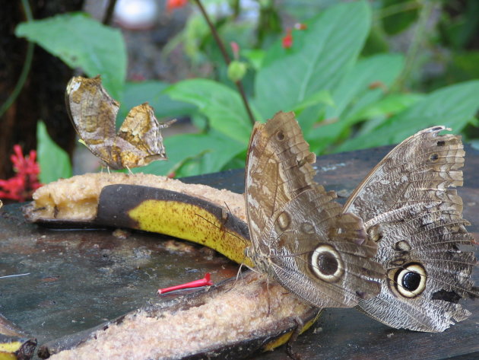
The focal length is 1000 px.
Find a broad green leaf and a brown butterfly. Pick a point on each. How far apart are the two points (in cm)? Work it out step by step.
Broad green leaf: at (82, 46), depth ≈ 72.6 cm
Brown butterfly: at (302, 223), depth ≈ 44.2 cm
Difference across the image ≈ 18.3 cm
Depth difference = 72.6 − 44.2 = 28.4 cm
Total distance = √(difference across the image² + depth difference²) = √(18.3² + 28.4²) = 33.8 cm
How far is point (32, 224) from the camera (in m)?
0.539
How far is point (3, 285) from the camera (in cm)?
47.7
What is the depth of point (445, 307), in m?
0.444
